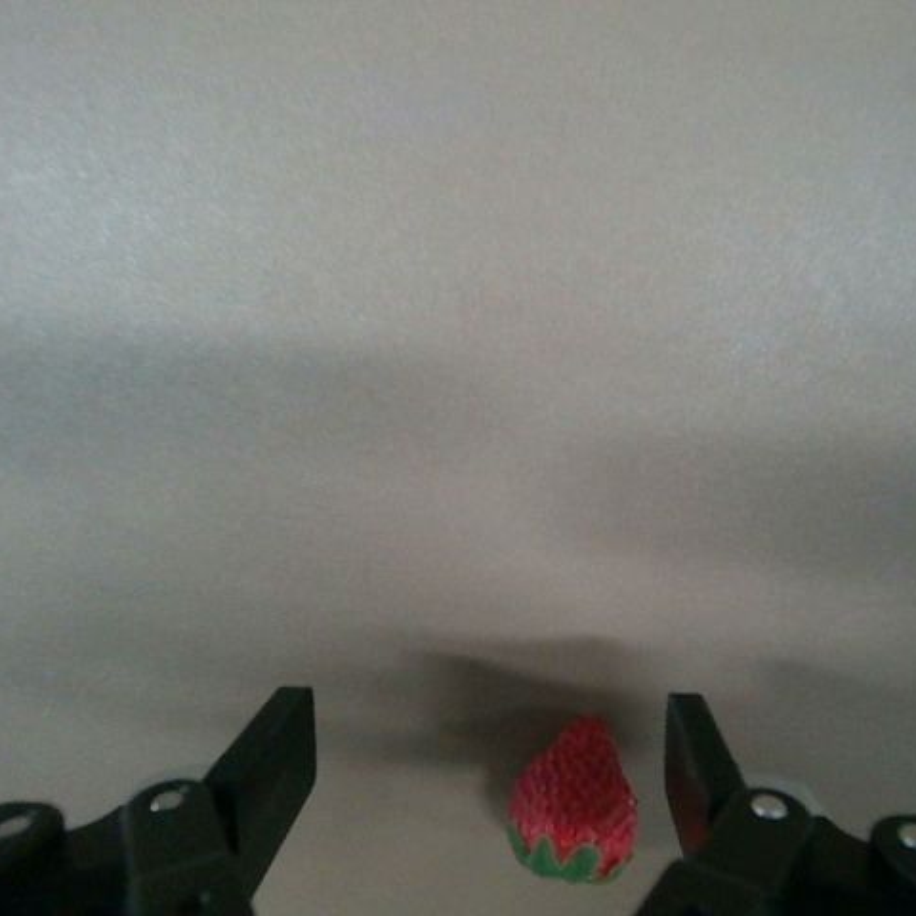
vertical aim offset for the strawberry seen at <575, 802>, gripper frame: 1.3 centimetres down
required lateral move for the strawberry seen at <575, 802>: right
